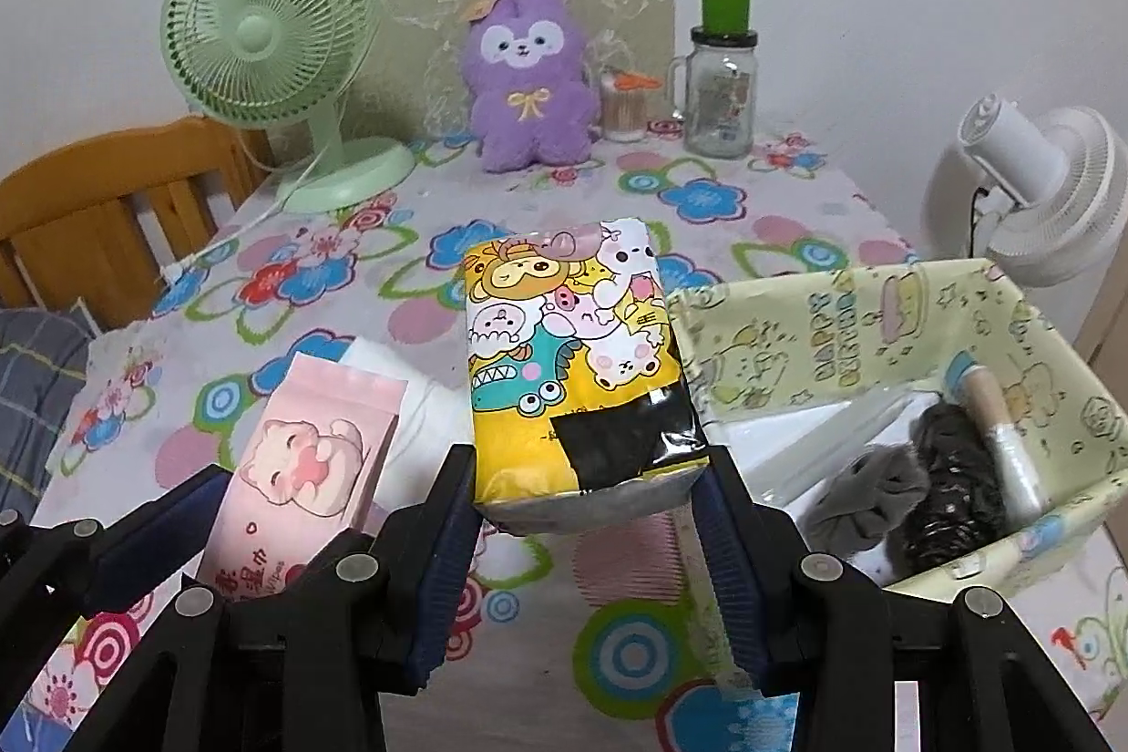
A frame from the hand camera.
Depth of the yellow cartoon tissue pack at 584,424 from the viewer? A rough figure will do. Approx. 12 centimeters
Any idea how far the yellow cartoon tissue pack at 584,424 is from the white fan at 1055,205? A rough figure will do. Approx. 79 centimeters
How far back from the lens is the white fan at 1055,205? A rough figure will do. Approx. 55 centimeters
